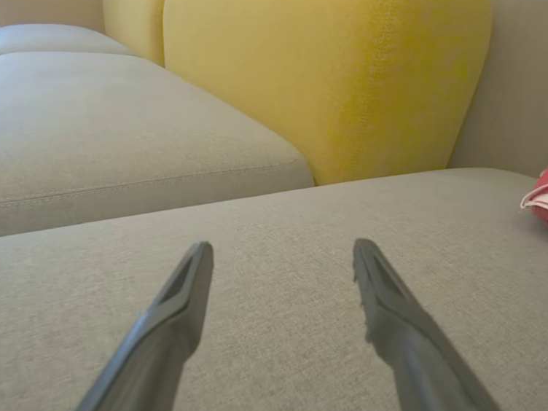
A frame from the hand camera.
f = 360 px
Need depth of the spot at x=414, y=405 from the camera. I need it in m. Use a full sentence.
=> Measured from the camera, the spot at x=414, y=405 is 0.064 m away.
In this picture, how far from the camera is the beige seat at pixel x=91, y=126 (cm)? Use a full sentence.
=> In this image, the depth of the beige seat at pixel x=91, y=126 is roughly 55.9 cm.
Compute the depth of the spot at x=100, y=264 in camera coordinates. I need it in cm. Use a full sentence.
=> The camera sees the spot at x=100, y=264 at a depth of 25.4 cm.
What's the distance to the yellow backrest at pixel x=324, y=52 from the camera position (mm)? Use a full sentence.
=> The yellow backrest at pixel x=324, y=52 sits 629 mm from the camera.
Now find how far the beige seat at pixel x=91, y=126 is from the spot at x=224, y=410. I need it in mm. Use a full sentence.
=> The 3D distance between the spot at x=224, y=410 and the beige seat at pixel x=91, y=126 comes to 523 mm.
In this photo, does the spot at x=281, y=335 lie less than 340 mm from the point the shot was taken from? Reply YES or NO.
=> YES
